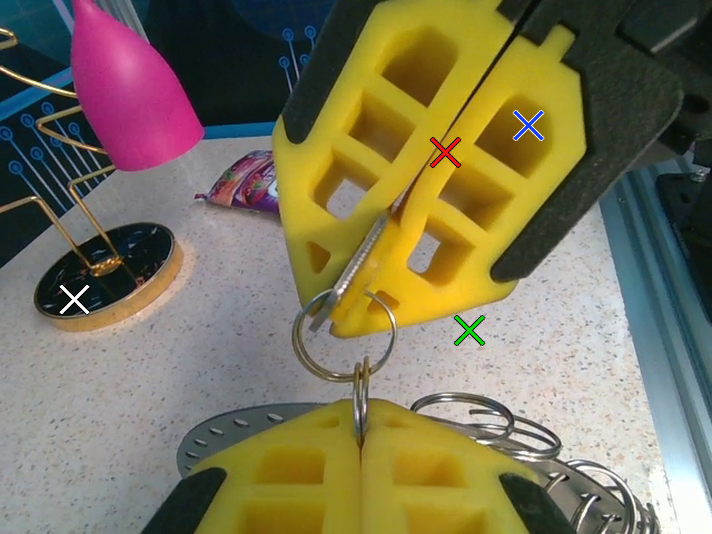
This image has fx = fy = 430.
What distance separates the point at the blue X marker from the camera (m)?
0.071
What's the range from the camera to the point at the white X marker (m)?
0.439
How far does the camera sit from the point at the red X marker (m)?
0.071
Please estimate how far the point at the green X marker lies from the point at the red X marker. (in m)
0.299
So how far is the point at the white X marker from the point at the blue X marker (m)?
0.489
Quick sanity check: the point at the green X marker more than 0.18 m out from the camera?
Yes.
